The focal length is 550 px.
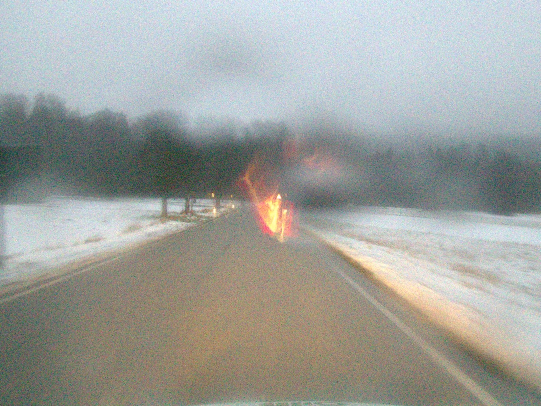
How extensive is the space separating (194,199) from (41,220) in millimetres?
20210

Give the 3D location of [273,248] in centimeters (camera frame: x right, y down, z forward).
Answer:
(10, 140, 1772)

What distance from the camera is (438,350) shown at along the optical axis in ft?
19.2

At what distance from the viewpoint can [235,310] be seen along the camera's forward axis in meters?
7.79

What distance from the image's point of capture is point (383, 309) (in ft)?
26.4

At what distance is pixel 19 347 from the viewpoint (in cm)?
587

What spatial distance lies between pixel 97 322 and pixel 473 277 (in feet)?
34.3

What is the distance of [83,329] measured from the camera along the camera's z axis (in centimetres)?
668

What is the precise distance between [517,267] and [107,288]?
16077 mm

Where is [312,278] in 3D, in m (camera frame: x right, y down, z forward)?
(0.84, 1.46, 11.06)

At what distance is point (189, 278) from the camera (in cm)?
1114

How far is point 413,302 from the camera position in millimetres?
8575

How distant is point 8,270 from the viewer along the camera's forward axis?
584 inches

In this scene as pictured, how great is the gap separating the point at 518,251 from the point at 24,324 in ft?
87.7

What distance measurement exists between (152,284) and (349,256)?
22.1 feet

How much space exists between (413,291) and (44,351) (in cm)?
600

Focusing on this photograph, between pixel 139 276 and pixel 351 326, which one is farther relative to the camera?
pixel 139 276

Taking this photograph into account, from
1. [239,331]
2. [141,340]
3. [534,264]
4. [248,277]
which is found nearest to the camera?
[141,340]

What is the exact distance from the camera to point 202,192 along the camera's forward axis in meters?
51.3

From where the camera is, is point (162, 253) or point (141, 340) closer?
point (141, 340)

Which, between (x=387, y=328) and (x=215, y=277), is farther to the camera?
(x=215, y=277)

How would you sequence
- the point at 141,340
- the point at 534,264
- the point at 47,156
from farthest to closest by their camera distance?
the point at 534,264
the point at 47,156
the point at 141,340

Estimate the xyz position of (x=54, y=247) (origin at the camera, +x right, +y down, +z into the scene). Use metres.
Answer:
(-7.46, 1.47, 18.92)
